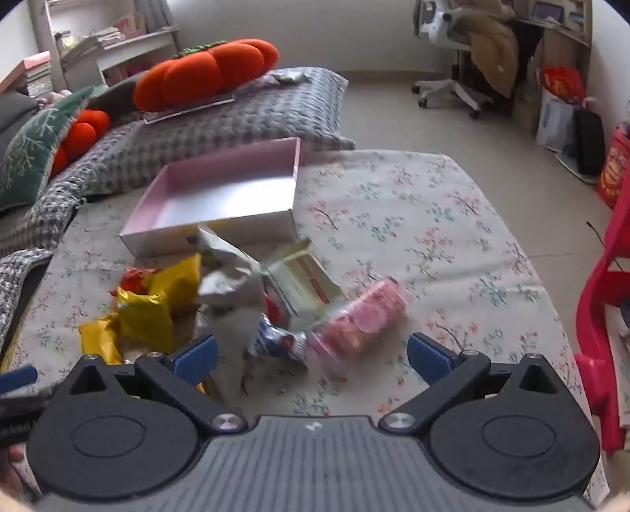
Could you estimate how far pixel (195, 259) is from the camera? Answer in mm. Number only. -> 287
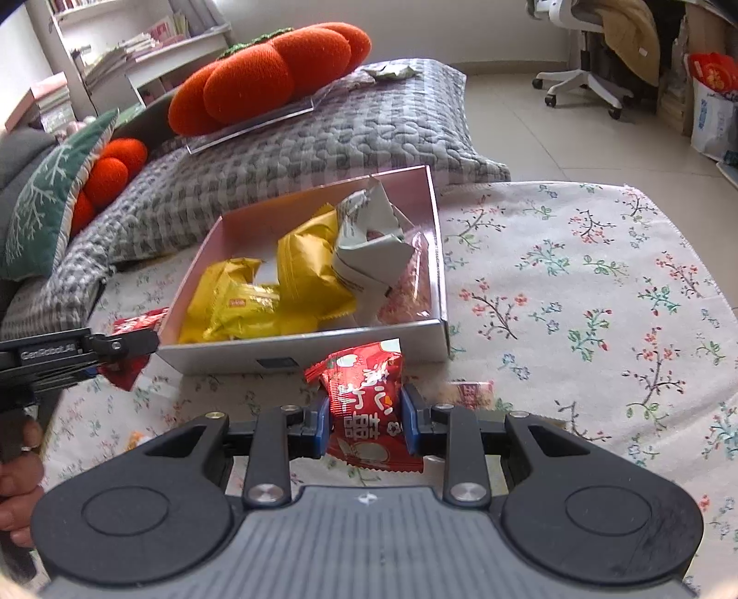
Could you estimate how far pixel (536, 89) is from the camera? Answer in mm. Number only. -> 1380
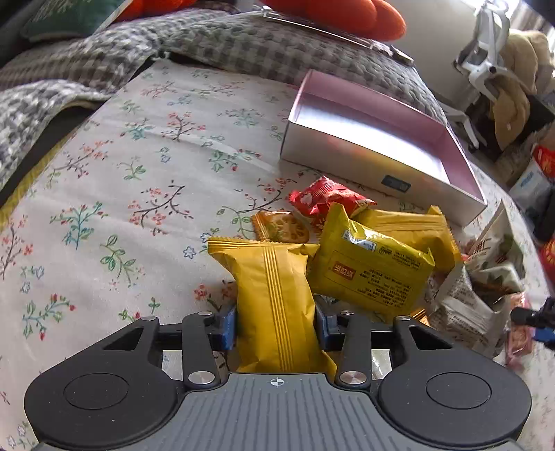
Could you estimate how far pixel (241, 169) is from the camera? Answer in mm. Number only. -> 237
